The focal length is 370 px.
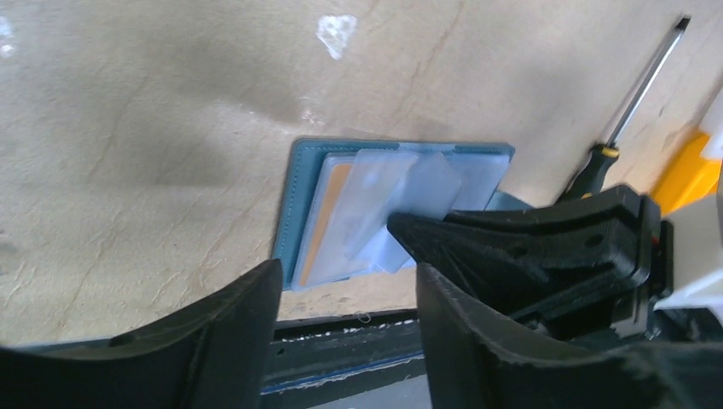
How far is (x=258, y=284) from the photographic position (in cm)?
11.3

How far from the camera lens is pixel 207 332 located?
0.078m

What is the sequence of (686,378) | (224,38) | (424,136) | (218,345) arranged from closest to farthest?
(686,378), (218,345), (224,38), (424,136)

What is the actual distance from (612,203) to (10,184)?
233 millimetres

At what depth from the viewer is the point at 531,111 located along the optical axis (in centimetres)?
23.8

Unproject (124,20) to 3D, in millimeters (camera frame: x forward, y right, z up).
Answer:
(110, -74, 57)

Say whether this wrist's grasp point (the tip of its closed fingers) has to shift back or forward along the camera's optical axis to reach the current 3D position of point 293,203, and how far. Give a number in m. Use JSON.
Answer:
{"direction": "forward", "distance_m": 0.040}

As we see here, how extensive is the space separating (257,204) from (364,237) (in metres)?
0.073

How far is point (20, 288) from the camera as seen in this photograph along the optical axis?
0.482ft

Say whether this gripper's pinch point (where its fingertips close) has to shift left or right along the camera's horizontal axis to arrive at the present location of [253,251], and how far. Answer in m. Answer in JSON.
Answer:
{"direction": "left", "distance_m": 0.053}

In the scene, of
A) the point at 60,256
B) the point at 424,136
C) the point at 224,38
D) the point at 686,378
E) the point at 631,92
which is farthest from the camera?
the point at 631,92

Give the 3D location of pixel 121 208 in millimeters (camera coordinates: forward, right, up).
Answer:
(146, -99, 0)

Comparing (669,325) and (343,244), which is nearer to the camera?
(669,325)

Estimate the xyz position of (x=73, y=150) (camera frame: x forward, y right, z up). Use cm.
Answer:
(12.5, -10.2, 2.0)

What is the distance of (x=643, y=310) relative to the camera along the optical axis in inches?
5.32

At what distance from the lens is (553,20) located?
0.649 ft

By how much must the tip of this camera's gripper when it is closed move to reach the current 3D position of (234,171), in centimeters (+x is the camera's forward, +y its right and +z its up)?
(1.3, -5.1, 4.0)

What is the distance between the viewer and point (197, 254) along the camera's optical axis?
18.0 cm

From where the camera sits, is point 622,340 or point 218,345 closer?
point 218,345

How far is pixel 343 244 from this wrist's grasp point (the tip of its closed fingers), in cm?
7.5

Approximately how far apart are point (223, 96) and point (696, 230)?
0.196m

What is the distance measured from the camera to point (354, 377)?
35.7cm

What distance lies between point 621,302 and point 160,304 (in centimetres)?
21.2

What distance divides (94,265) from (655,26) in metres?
0.358

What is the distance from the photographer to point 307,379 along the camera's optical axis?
313mm

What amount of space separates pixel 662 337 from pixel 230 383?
16.3cm

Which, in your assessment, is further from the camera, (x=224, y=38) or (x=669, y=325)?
(x=669, y=325)
